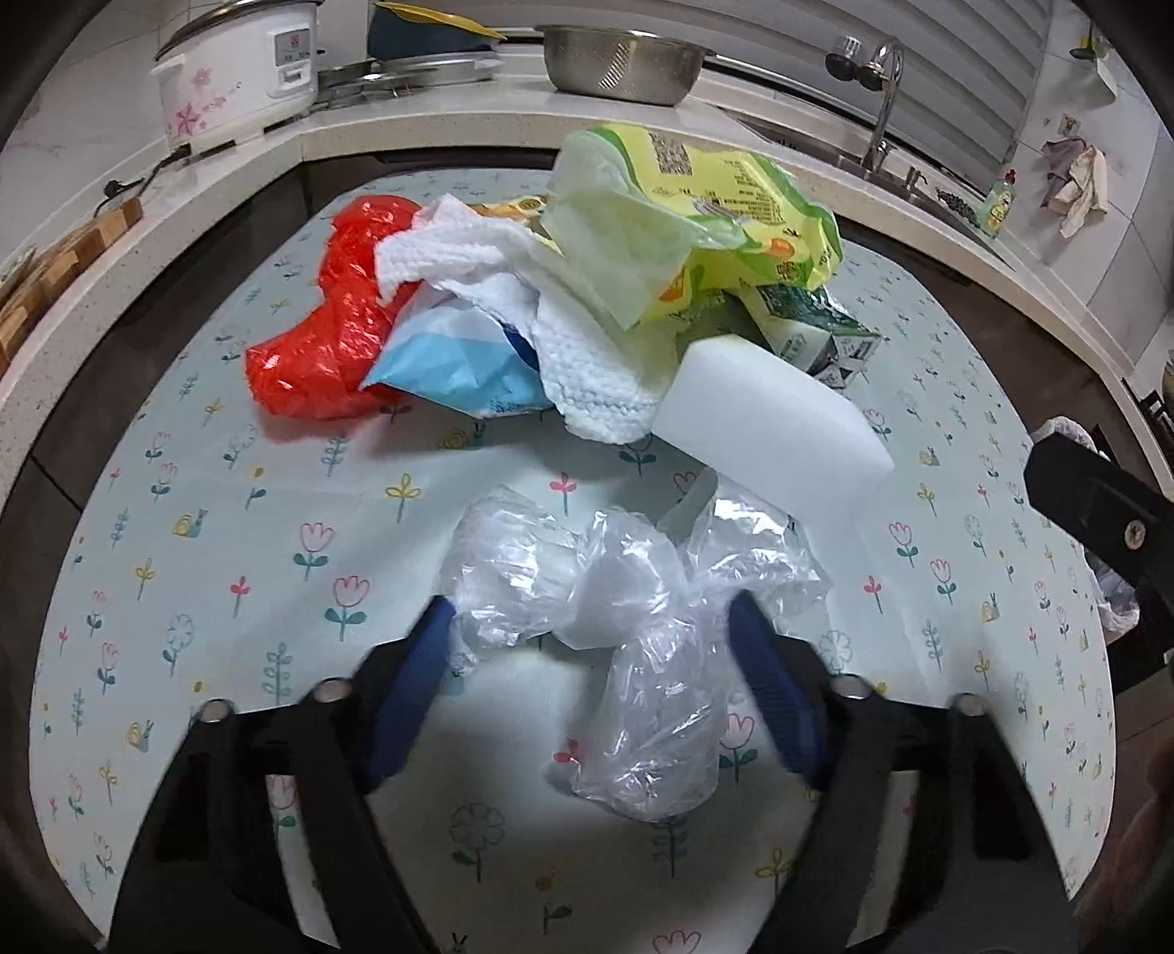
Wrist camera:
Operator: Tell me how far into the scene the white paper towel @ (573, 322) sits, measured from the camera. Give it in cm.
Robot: Approx. 15 cm
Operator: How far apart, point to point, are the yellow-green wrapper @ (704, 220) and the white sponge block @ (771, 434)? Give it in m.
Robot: Approx. 0.07 m
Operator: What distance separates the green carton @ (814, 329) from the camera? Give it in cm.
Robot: Approx. 20 cm
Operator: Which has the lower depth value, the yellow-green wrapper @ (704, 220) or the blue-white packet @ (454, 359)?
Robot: The yellow-green wrapper
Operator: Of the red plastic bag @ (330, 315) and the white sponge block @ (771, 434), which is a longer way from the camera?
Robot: The red plastic bag
